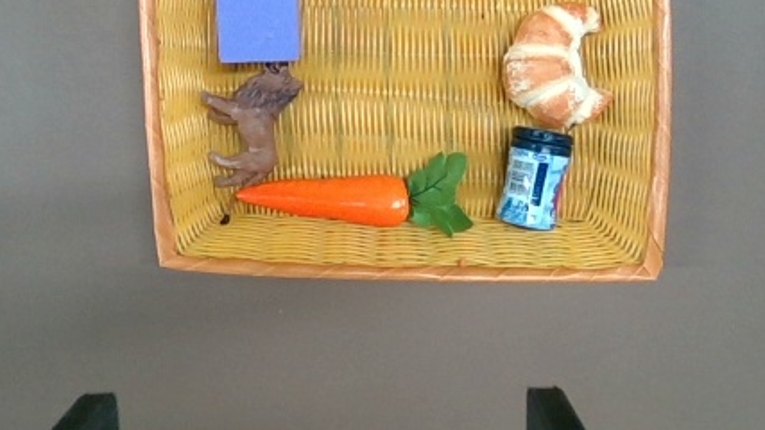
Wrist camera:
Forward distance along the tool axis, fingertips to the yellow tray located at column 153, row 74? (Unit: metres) 0.370 m
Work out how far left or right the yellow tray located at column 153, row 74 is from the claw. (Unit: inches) left by 5.9 in
